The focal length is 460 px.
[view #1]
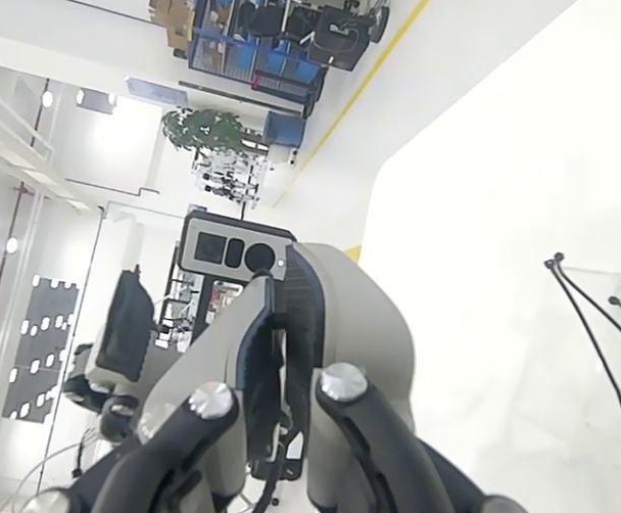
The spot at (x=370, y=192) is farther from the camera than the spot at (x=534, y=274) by 2.697 meters.
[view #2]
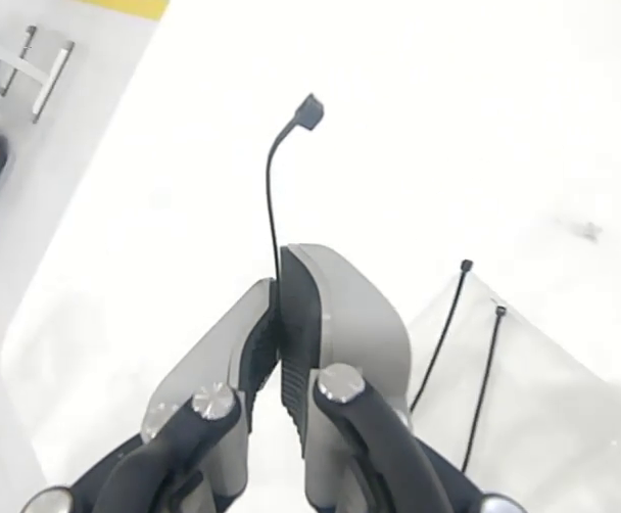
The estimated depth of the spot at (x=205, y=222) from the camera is 0.400 meters.
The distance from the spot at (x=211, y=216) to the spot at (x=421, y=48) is 0.210 meters.
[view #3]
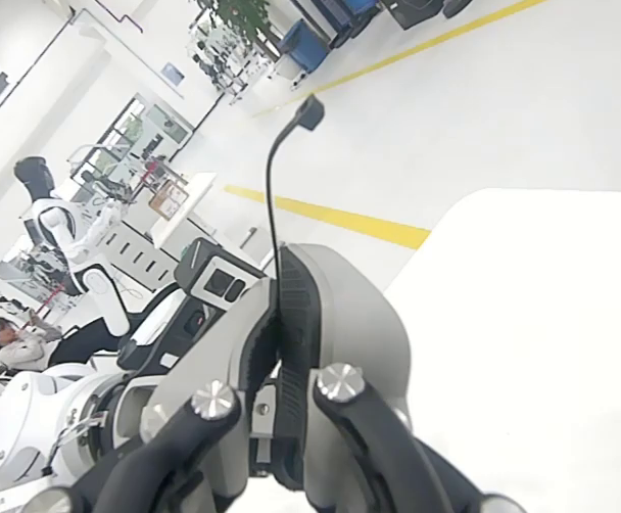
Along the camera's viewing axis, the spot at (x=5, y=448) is 0.284 meters out.
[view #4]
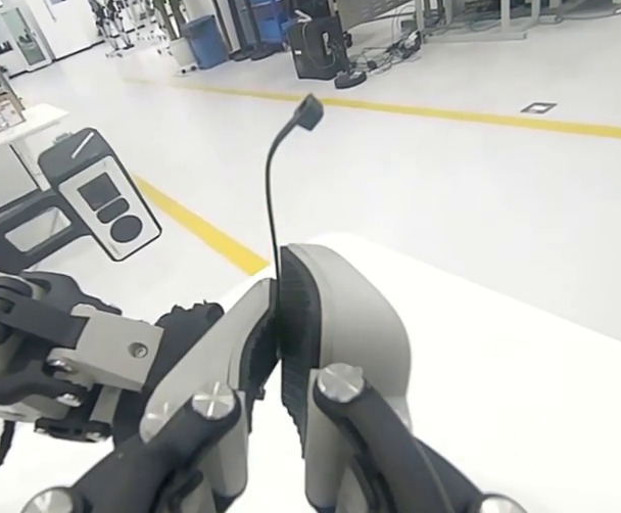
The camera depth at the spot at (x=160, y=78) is 5.521 meters.
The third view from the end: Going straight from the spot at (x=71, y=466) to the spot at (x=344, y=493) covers 0.428 meters.
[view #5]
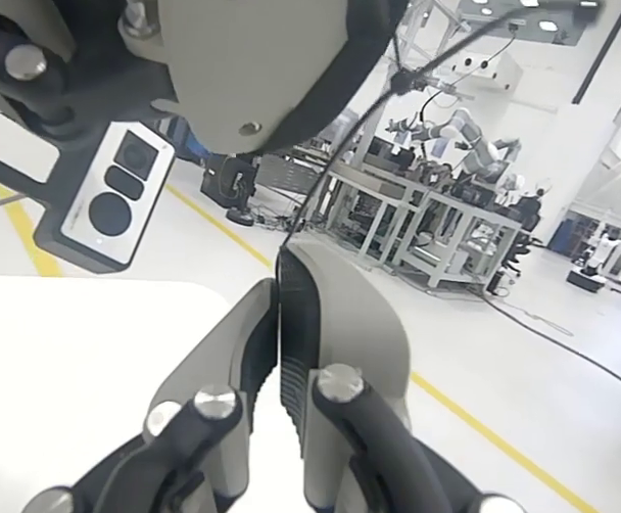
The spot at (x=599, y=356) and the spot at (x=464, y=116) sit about 2.343 meters from each other.
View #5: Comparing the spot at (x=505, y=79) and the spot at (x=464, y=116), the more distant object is the spot at (x=505, y=79).
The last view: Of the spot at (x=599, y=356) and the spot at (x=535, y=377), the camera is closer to the spot at (x=535, y=377).
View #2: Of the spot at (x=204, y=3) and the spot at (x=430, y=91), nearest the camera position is the spot at (x=430, y=91).
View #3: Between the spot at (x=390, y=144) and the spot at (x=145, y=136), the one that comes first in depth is the spot at (x=390, y=144).
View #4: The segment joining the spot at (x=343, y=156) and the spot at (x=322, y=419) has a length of 2.585 meters.
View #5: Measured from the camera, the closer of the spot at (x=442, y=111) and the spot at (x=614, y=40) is the spot at (x=442, y=111).
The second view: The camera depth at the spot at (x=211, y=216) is 0.398 meters.
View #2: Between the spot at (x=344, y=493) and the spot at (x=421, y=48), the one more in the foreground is the spot at (x=344, y=493).
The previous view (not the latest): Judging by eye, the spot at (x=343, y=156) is 2.598 meters from the camera.
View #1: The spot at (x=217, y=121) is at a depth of 5.911 meters.
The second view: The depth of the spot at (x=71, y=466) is 0.406 meters.
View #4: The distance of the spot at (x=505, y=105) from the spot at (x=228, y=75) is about 3.260 meters.
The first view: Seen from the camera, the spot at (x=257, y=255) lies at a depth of 0.261 meters.
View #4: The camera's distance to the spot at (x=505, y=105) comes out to 2.572 meters.
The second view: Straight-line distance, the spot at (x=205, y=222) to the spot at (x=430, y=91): 0.210 meters.
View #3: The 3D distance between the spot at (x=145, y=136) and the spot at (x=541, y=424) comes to 6.968 meters.
